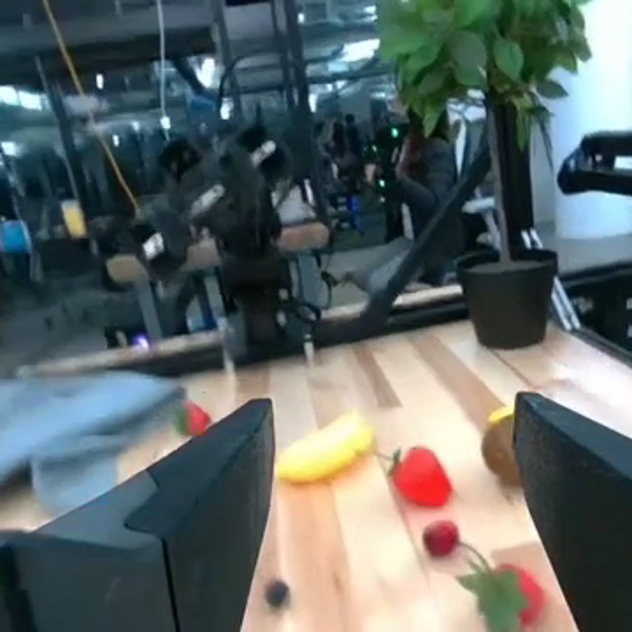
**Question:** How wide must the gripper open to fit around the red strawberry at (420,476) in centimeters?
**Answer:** 3.6 cm

